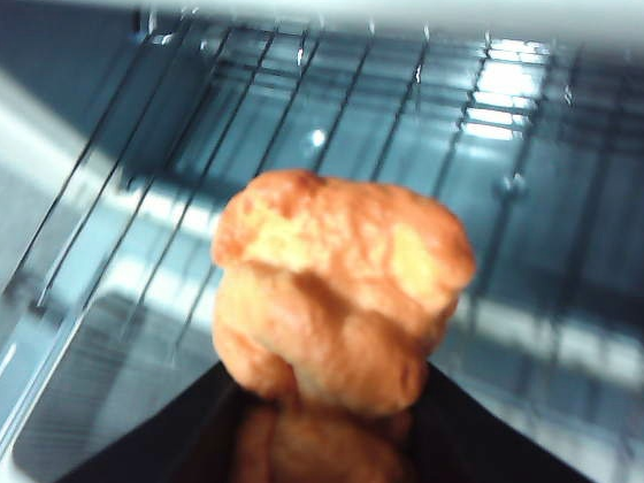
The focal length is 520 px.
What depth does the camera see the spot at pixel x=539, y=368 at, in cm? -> ~21.2 cm
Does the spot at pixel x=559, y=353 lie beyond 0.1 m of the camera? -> yes
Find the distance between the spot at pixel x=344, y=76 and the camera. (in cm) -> ~27.7 cm
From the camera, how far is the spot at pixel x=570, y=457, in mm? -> ~199 mm
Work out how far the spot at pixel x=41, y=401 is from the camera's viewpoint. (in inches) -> ~11.0 in
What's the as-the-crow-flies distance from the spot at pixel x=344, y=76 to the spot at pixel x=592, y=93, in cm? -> ~12.0 cm
